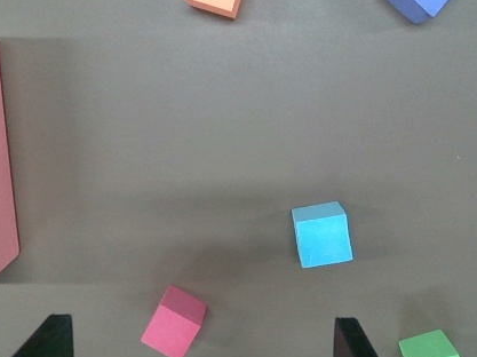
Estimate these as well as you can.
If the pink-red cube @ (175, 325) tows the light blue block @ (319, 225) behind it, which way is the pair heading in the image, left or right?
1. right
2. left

2.

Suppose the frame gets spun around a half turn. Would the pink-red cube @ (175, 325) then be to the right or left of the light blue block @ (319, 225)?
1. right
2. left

1.

